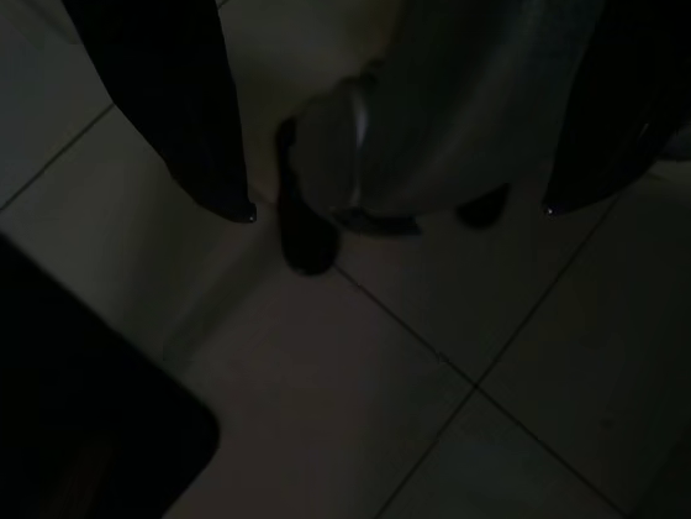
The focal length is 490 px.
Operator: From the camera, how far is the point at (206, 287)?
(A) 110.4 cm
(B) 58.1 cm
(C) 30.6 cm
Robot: B
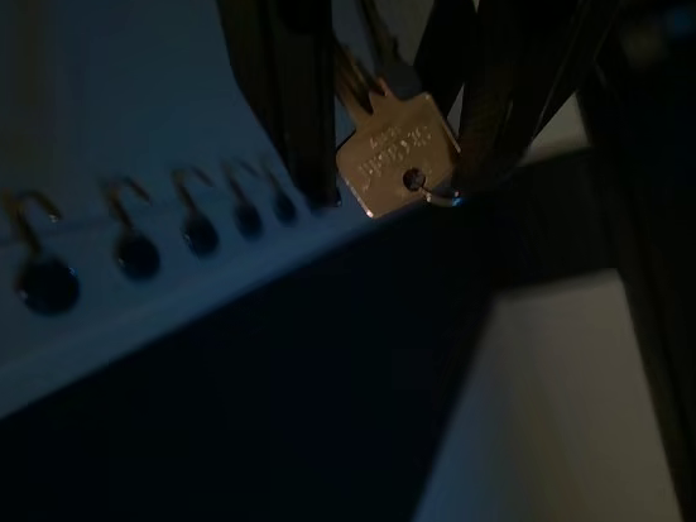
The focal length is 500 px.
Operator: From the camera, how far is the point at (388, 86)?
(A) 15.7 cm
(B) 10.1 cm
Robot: B
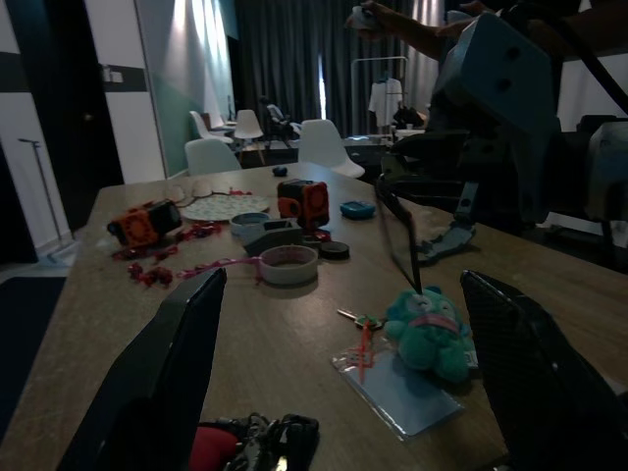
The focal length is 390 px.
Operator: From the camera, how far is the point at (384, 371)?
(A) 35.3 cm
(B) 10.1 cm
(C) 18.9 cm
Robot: A
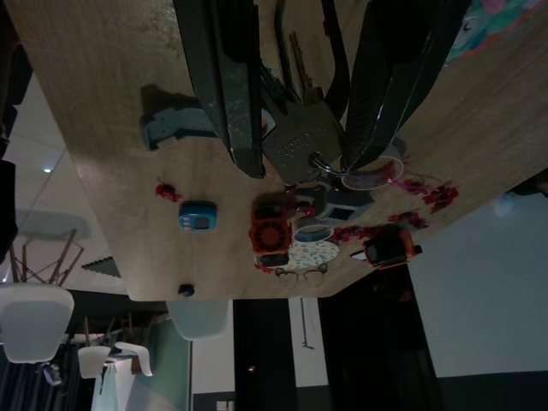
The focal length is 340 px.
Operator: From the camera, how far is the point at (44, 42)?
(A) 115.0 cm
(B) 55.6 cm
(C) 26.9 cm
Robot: C
